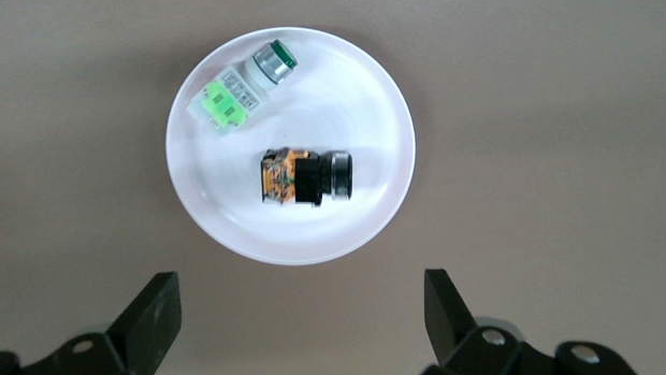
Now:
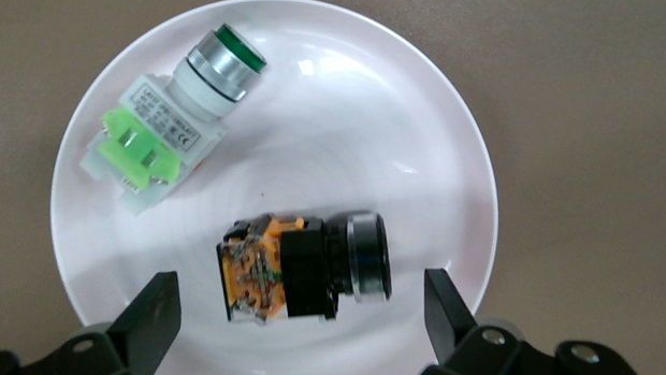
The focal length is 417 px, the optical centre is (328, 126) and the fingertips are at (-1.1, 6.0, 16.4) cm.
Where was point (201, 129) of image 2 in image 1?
[259, 98]
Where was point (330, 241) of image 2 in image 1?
[321, 166]
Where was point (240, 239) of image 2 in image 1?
[272, 159]
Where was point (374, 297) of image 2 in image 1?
[342, 197]
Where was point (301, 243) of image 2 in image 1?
[306, 165]
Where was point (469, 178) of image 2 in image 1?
[402, 140]
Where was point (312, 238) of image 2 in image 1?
[312, 163]
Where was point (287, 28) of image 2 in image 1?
[311, 43]
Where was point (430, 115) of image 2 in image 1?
[385, 102]
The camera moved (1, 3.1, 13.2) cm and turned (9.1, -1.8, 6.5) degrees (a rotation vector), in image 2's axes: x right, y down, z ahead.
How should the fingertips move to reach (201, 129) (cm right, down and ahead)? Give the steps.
Same point in image 1: (259, 98)
Lens distortion: small
With the camera's turn undone = (259, 98) rotated by (-9.1, 1.8, -6.5) degrees = (273, 171)
Parallax in x = 273 - 201 = 72 px
Pixels from centre = 273 - 328 = -55 px
Depth = (focal length * move right - pixels from centre * move ahead) / parallax = (417 * 1 - (-55) * 13.2) / 72 = (417 - (-726)) / 72 = 1143 / 72 = 15.9 cm
Right of the camera = (x - centre x) * depth / focal length = (201 - 328) * 15.9 / 417 = -4.8 cm
Down from the camera = (y - centre y) * depth / focal length = (129 - 126) * 15.9 / 417 = 0.1 cm
Offset = (right, down, depth) - fingertips = (-4.8, 0.1, 15.9) - (-1.1, 6.0, 16.4) = (-3.7, -5.9, -0.5) cm
Would the fingertips close on that exact spot? no
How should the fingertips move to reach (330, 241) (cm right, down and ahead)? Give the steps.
Same point in image 1: (321, 166)
Lens distortion: small
With the camera's turn undone = (321, 166) rotated by (-9.1, 1.8, -6.5) degrees = (343, 234)
Parallax in x = 343 - 330 = 13 px
Pixels from centre = 343 - 328 = 15 px
Depth = (focal length * move right - pixels from centre * move ahead) / parallax = (417 * 1 - 15 * 13.2) / 13 = (417 - 198) / 13 = 219 / 13 = 16.8 cm
Right of the camera = (x - centre x) * depth / focal length = (330 - 328) * 16.8 / 417 = 0.1 cm
Down from the camera = (y - centre y) * depth / focal length = (241 - 126) * 16.8 / 417 = 4.6 cm
Offset = (right, down, depth) - fingertips = (0.1, 4.6, 16.8) - (-1.1, 6.0, 16.4) = (1.2, -1.4, 0.4) cm
Would the fingertips close on that exact spot? maybe
